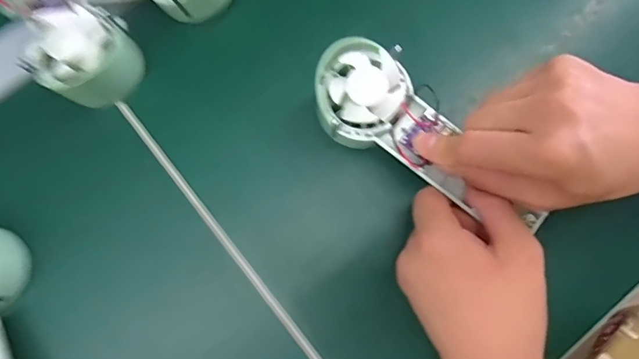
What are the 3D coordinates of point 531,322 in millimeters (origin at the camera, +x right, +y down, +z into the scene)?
(115, 77, 247)

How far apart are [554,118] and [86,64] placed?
287 mm

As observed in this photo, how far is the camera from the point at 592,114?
9.14 inches

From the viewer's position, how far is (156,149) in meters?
0.331

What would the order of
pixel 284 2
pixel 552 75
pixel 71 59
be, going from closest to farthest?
pixel 552 75, pixel 71 59, pixel 284 2

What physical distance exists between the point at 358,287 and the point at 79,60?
243mm

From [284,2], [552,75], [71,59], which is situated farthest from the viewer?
[284,2]

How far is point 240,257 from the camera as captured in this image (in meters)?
0.314

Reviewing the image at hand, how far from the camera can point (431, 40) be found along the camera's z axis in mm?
525

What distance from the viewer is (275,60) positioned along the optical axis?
488 mm

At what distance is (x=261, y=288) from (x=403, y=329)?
0.102 metres

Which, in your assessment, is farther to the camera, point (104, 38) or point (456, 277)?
point (104, 38)

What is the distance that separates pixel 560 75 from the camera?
23.8 cm

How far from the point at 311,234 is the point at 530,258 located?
0.147m

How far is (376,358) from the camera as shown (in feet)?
1.019

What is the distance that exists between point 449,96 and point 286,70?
21.1 cm

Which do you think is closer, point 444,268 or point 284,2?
point 444,268

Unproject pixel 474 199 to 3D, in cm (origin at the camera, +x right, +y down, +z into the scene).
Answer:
(9.9, 1.3, 29.0)

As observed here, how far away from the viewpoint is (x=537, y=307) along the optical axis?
24.9cm

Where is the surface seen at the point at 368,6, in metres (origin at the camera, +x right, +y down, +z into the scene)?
(0.053, -0.189, 0.498)

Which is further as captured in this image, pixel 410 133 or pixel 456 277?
pixel 410 133

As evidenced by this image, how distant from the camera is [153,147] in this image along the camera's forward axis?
13.03 inches

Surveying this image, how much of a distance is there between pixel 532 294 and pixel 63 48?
1.059 feet
